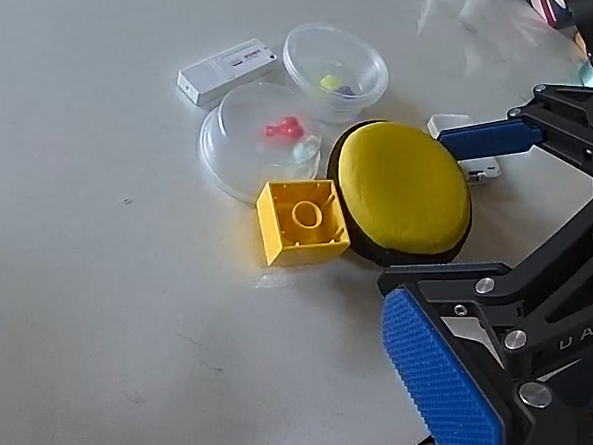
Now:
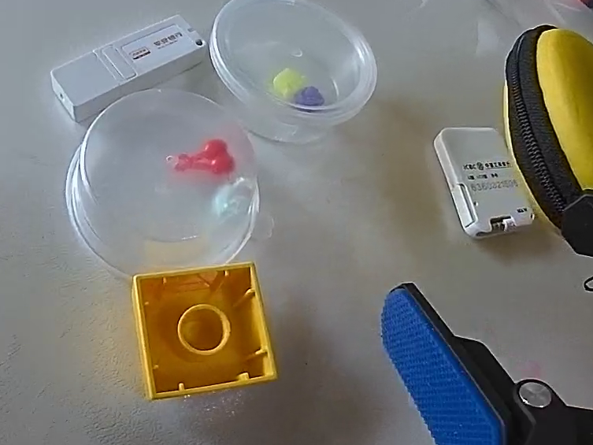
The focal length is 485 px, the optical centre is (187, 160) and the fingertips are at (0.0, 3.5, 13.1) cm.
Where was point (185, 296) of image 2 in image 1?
[296, 196]
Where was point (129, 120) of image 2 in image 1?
[237, 103]
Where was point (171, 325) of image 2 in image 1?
[289, 211]
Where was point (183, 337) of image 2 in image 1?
[296, 218]
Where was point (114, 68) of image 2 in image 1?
[221, 71]
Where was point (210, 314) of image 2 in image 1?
[310, 207]
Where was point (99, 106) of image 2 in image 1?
[218, 94]
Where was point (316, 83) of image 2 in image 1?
[348, 83]
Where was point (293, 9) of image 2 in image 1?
[332, 35]
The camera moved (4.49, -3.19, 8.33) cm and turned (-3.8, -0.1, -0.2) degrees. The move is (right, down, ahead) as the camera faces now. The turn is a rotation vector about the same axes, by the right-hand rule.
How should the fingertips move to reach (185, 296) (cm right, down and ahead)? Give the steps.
Same point in image 1: (296, 196)
Lens distortion: small
Corrected for the turn = (296, 196) rotated by (3.8, 0.1, 0.2) degrees = (297, 164)
Parallax in y = 164 - 296 = -132 px
Pixels from centre = 164 - 160 = 4 px
Depth = (focal length × move down - pixels from centre × move ahead) / parallax = (485 × (-3.19) - 4 × 8.33) / (-132) = (-1547.15 - 33.32) / (-132) = -1580.47 / (-132) = 12.0 cm
Right of the camera = (x - centre x) × depth / focal length = (185 - 187) × 12.0 / 485 = 0.0 cm
Down from the camera = (y - centre y) × depth / focal length = (296 - 160) × 12.0 / 485 = 3.4 cm
Offset = (right, down, depth) - fingertips = (0.0, 3.4, 12.0) - (0.0, 3.5, 13.1) = (0.0, -0.1, -1.1) cm
Between the fingers? yes
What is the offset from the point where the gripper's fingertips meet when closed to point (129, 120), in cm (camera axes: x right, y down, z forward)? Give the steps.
Same point in image 1: (237, 103)
Lens distortion: small
Corrected for the turn = (237, 103) rotated by (3.8, 0.1, 0.2) degrees = (239, 70)
Parallax in x = 239 - 129 = 110 px
Pixels from centre = 239 - 187 = 52 px
Depth = (focal length × move right - pixels from centre × move ahead) / parallax = (485 × 4.49 - 52 × 8.33) / 110 = (2177.65 - 433.16) / 110 = 1744.49 / 110 = 15.9 cm
Right of the camera = (x - centre x) × depth / focal length = (129 - 187) × 15.9 / 485 = -1.9 cm
Down from the camera = (y - centre y) × depth / focal length = (120 - 160) × 15.9 / 485 = -1.3 cm
Offset = (right, down, depth) - fingertips = (-1.9, -1.3, 15.9) - (0.0, 3.5, 13.1) = (-1.9, -4.8, 2.8) cm
Between the fingers? no
